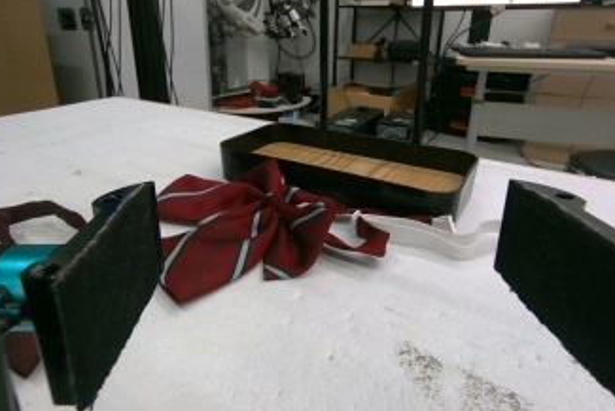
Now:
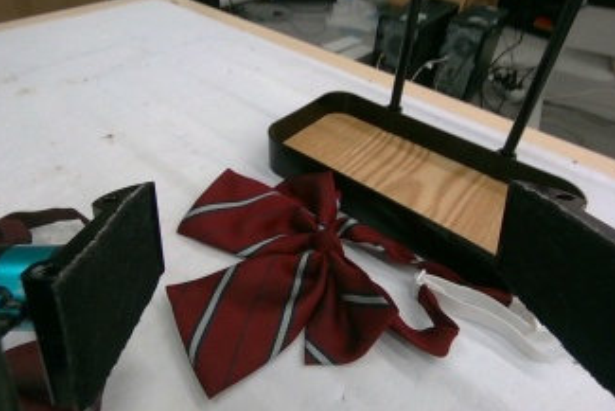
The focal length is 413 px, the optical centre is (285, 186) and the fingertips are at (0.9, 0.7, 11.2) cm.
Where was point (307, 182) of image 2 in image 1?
[255, 170]
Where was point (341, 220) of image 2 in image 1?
[287, 189]
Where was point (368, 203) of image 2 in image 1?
[309, 179]
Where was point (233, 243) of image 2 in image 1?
[194, 216]
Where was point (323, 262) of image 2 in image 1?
[274, 214]
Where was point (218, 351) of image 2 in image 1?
[185, 276]
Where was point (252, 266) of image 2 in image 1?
[211, 227]
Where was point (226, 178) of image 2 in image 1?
[186, 179]
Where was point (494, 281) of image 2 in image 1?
[421, 211]
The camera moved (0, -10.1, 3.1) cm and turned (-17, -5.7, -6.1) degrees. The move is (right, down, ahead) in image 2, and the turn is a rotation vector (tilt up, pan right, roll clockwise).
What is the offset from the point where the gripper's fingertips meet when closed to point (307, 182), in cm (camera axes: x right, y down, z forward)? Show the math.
Same point in image 1: (255, 170)
Lens distortion: small
With the camera's turn undone = (255, 170) rotated by (17, 5.7, 6.1) degrees = (305, 41)
Disparity in y = 41 - 182 = -141 px
Pixels from centre = 41 - 186 = -145 px
Depth = (focal length × move down - pixels from centre × move ahead) / disparity = (413 × (-10.1) - (-145) × 3.1) / (-141) = (-4171.3 - (-449.5)) / (-141) = -3721.8 / (-141) = 26.4 cm
Right of the camera = (x - centre x) × depth / focal length = (307 - 285) × 26.4 / 413 = 1.4 cm
Down from the camera = (y - centre y) × depth / focal length = (182 - 186) × 26.4 / 413 = -0.3 cm
Offset = (right, down, depth) - fingertips = (1.4, -0.3, 26.4) - (0.9, 0.7, 11.2) = (0.5, -1.0, 15.2) cm
If I closed now, would that point be between the fingertips? no
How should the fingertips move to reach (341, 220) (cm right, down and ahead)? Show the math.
Same point in image 1: (287, 189)
Lens distortion: small
With the camera's turn undone = (287, 189) rotated by (17, 5.7, 6.1) degrees = (336, 65)
Disparity in y = 65 - 220 = -155 px
Pixels from centre = 65 - 186 = -121 px
Depth = (focal length × move down - pixels from centre × move ahead) / disparity = (413 × (-10.1) - (-121) × 3.1) / (-155) = (-4171.3 - (-375.1)) / (-155) = -3796.2 / (-155) = 24.5 cm
Right of the camera = (x - centre x) × depth / focal length = (341 - 285) × 24.5 / 413 = 3.3 cm
Down from the camera = (y - centre y) × depth / focal length = (220 - 186) × 24.5 / 413 = 2.0 cm
Offset = (right, down, depth) - fingertips = (3.3, 2.0, 24.5) - (0.9, 0.7, 11.2) = (2.4, 1.3, 13.3) cm
If I closed now, would that point be between the fingertips? no
